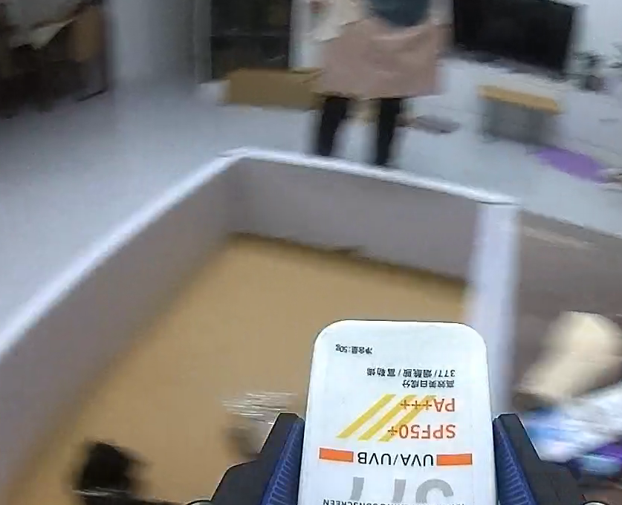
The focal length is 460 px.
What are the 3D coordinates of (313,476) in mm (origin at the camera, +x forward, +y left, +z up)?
(108, 1, -57)

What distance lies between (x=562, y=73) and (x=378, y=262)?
288.3 cm

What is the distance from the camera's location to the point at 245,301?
0.453 m

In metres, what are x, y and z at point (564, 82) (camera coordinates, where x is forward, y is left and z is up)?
(2.601, -1.652, 1.210)

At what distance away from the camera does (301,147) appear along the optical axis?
2543mm

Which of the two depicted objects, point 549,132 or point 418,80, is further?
point 549,132

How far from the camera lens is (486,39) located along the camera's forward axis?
9.033ft

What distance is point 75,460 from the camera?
0.971 ft

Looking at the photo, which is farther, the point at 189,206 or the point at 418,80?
the point at 418,80

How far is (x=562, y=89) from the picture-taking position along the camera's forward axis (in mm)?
2514

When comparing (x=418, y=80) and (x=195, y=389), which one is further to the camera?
(x=418, y=80)

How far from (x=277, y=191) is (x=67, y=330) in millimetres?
284

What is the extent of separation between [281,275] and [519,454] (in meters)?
0.403

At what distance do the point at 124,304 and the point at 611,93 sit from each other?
3176mm

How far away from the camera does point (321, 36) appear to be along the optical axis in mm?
1426

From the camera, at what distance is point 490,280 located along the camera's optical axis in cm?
32.8

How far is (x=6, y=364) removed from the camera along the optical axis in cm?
27.8
